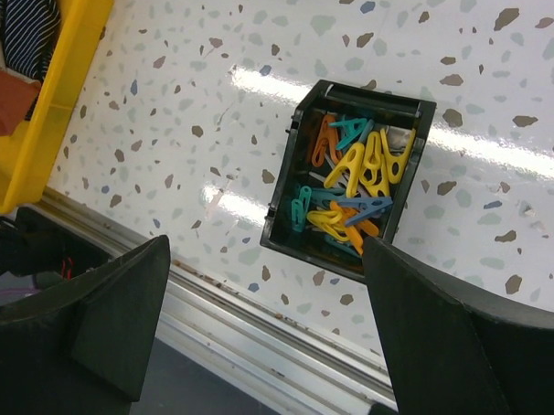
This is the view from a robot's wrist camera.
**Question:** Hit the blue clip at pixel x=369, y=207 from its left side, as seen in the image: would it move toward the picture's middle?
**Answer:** no

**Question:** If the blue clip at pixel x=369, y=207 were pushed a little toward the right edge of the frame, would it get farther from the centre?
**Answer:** yes

